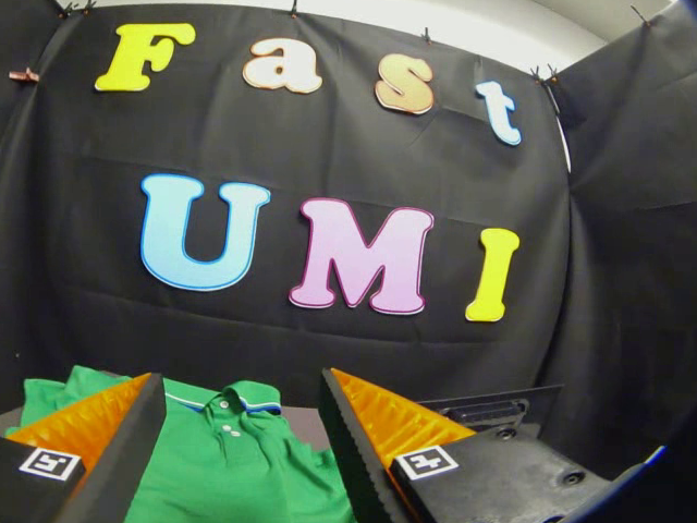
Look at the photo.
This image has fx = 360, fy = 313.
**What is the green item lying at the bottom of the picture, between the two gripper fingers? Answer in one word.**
Shirt

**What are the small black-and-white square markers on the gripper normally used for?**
Helping a camera track position

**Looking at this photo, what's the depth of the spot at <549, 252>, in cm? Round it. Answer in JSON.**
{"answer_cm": 117}

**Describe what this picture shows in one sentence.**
A gripper with two black and orange fingers is held over a green collared shirt, in front of a black cloth backdrop with colourful letters spelling "Fast UMI".

